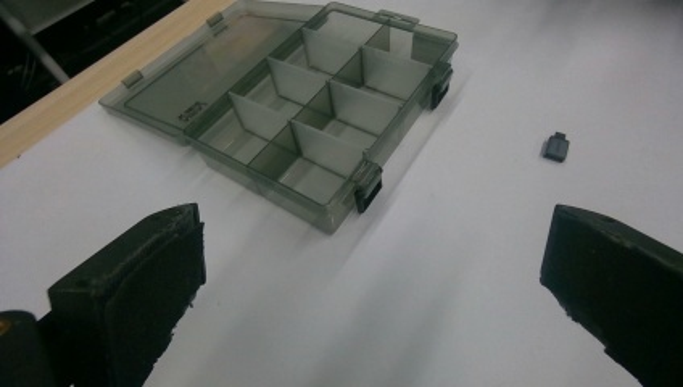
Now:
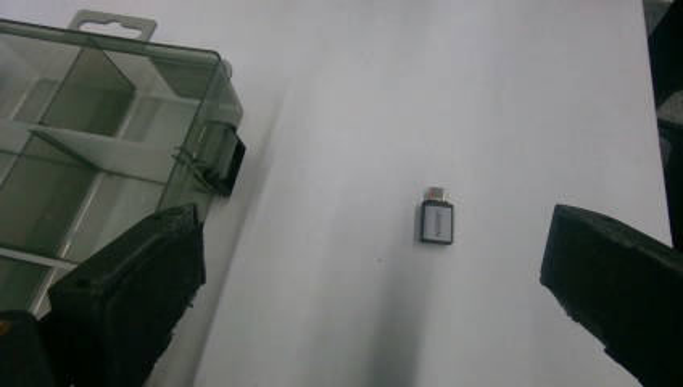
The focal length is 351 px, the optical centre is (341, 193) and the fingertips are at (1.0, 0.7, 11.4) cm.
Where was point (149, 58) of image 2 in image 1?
[412, 34]
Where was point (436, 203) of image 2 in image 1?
[559, 137]
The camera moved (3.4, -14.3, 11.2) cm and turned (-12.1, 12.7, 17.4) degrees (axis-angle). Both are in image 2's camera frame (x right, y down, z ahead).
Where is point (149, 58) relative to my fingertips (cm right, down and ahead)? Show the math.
In image 1: (412, 34)
Lens distortion: small
Corrected for the turn = (412, 34) rotated by (12.1, -12.7, -17.4) degrees = (269, -69)
Parallax in y = -69 − 58 = -127 px
Pixels from centre = -69 − 193 = -262 px
Depth = (focal length × move down − pixels from centre × move ahead) ÷ parallax = (351 × (-14.3) − (-262) × 11.2) ÷ (-127) = (-5019.3 − (-2934.4)) ÷ (-127) = -2084.9 ÷ (-127) = 16.4 cm
Right of the camera ≈ -9.1 cm
Down from the camera ≈ -6.4 cm
Offset = (right, down, depth) − fingertips = (-9.1, -6.4, 16.4) − (1.0, 0.7, 11.4) = (-10.1, -7.1, 5.0) cm
Between the fingers? no
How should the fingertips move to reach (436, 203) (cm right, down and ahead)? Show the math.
In image 1: (559, 137)
Lens distortion: small
Corrected for the turn = (559, 137) rotated by (12.1, -12.7, -17.4) degrees = (439, 17)
Parallax in y = 17 − 203 = -186 px
Pixels from centre = 17 − 193 = -176 px
Depth = (focal length × move down − pixels from centre × move ahead) ÷ parallax = (351 × (-14.3) − (-176) × 11.2) ÷ (-186) = (-5019.3 − (-1971.2)) ÷ (-186) = -3048.1 ÷ (-186) = 16.4 cm
Right of the camera = (x − centre x) × depth ÷ focal length = (436 − 341) × 16.4 ÷ 351 = 4.4 cm
Down from the camera = (y − centre y) × depth ÷ focal length = (203 − 193) × 16.4 ÷ 351 = 0.5 cm
Offset = (right, down, depth) − fingertips = (4.4, 0.5, 16.4) − (1.0, 0.7, 11.4) = (3.4, -0.2, 5.0) cm
Between the fingers? no
